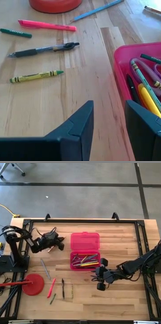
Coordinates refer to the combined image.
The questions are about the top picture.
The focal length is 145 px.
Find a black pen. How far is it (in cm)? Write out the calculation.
Pixel: (43, 49)
Edges: (7, 56), (79, 44)
Apparent size = sqrt((79 - 7)^2 + (56 - 44)^2) = 73 px
Real size: about 14.3 cm
Depth = focal length * real size / apparent size = 145 * 14.3 / 73 = 28.4 cm
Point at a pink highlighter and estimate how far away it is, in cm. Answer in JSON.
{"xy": [47, 25], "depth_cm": 33.2}
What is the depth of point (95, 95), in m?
0.244
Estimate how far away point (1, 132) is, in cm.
20.6
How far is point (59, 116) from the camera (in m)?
0.222
